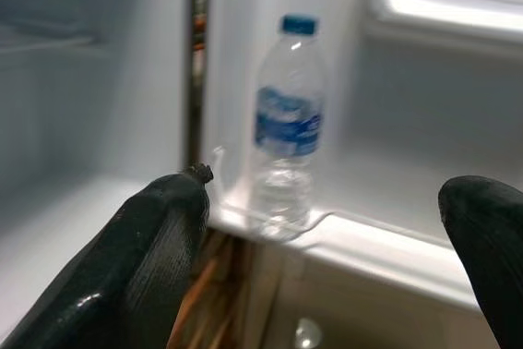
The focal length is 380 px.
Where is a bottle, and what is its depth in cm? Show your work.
Position in the image: (287, 162)
Endpoints: (277, 238), (299, 16)
Size in pixels = √((299 - 277)² + (238 - 16)²) = 223 px
Real size ≈ 22.3 cm
Distance = focal length × real size / size in pixels = 380 × 22.3 / 223 = 38.0 cm
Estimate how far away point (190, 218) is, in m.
0.08
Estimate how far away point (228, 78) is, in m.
0.39
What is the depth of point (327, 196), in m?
0.43
